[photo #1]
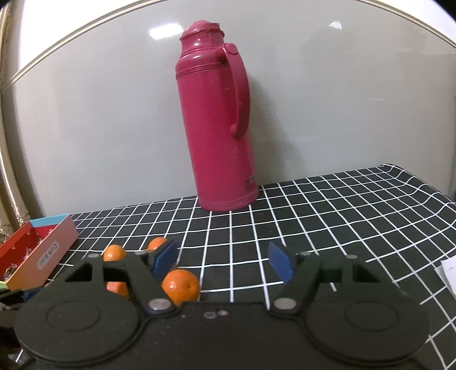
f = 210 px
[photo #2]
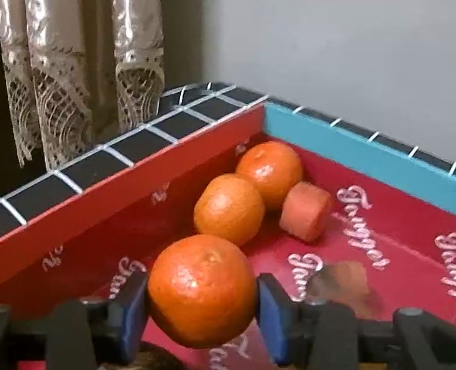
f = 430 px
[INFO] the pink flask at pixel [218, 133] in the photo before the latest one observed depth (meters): 0.36
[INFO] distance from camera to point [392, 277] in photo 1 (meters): 0.18
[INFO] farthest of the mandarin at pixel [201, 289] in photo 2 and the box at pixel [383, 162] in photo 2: box
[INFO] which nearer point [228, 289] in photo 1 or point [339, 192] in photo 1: point [228, 289] in photo 1
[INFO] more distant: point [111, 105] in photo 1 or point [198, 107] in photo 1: point [111, 105] in photo 1
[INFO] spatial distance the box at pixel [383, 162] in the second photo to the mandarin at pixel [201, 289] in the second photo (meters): 0.17
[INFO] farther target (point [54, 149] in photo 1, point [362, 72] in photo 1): point [54, 149] in photo 1
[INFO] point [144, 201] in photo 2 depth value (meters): 0.22
